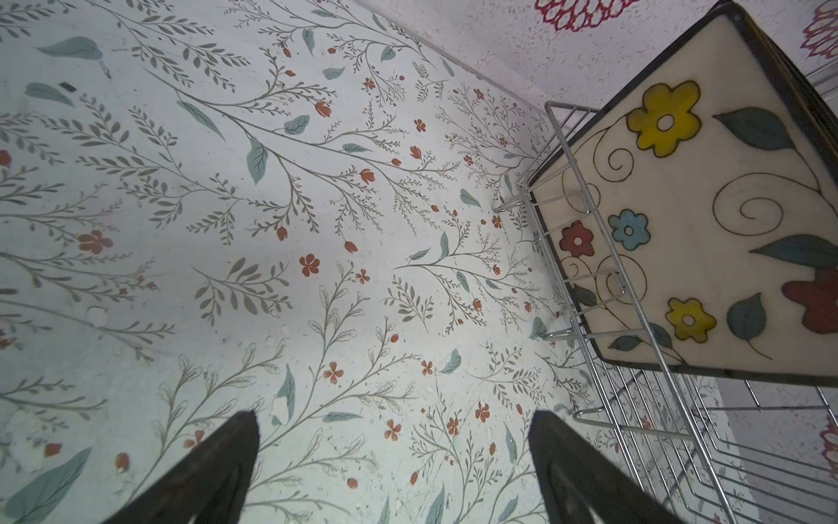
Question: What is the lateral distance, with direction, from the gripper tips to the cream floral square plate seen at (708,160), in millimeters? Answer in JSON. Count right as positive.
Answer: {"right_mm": 214}

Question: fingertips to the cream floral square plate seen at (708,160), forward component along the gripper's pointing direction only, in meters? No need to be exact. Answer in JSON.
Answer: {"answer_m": 0.14}

